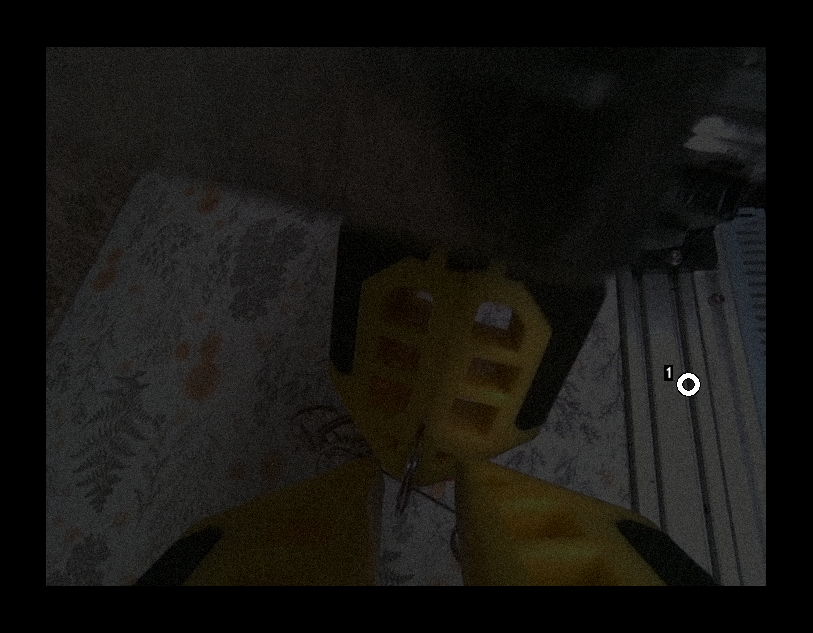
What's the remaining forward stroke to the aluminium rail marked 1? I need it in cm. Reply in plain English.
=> 22.8cm forward.
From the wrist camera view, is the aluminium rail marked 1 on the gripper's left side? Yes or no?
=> No
